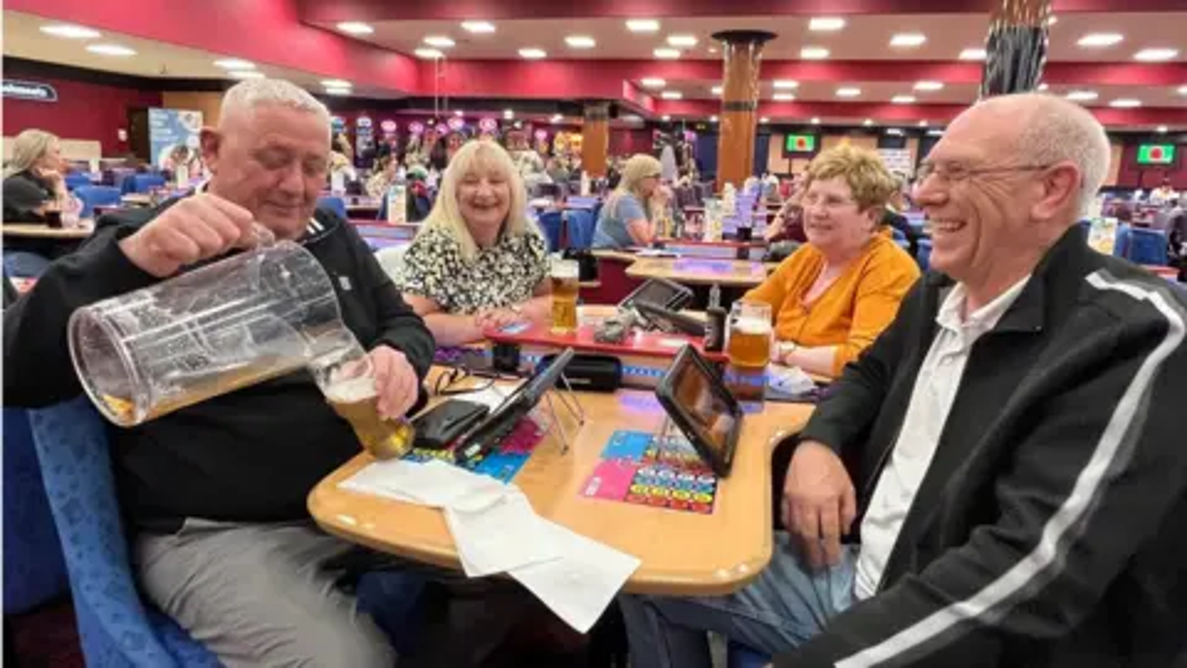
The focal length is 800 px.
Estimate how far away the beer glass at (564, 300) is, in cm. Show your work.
Edge pixels: (564, 259), (564, 334)
Physical span ≈ 18.7 cm
Span in the image = 334 - 259 = 75 px
Depth = focal length · physical span / span in the image = 800 · 18.7 / 75 = 199.5 cm
